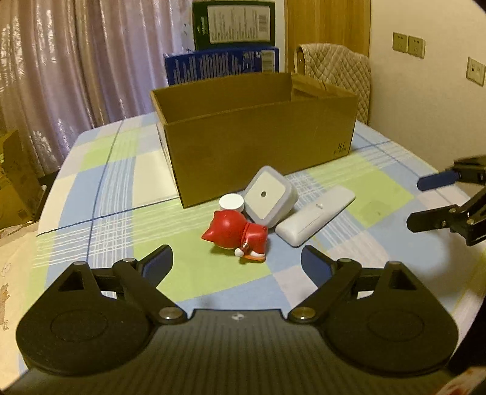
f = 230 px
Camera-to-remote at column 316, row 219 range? 27.0 centimetres
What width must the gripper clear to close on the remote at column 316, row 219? 3.7 centimetres
